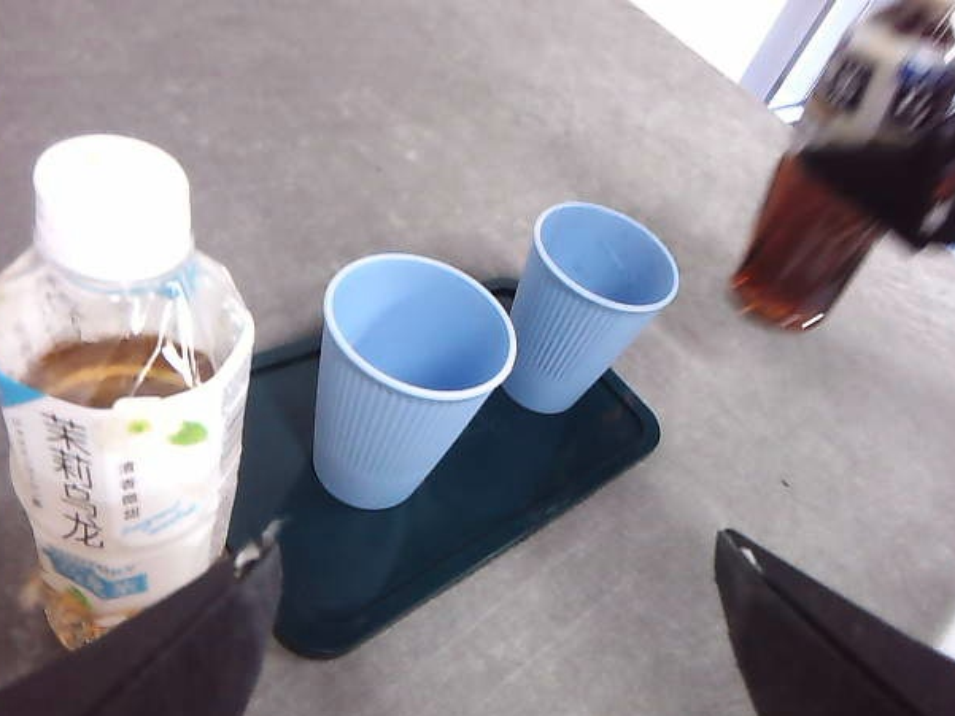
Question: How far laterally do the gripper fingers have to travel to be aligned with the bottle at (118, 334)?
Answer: My estimate is 8.9 cm left.

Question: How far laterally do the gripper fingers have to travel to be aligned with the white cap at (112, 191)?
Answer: My estimate is 8.3 cm left.

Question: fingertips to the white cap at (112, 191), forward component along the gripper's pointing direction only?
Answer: About 5.4 cm along the axis.

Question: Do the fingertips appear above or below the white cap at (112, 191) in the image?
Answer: The fingertips appear below the white cap at (112, 191) in the image.

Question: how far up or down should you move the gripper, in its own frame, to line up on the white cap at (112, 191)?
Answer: Go 5.5 cm up.

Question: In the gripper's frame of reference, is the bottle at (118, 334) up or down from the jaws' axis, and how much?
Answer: 2.3 cm up.

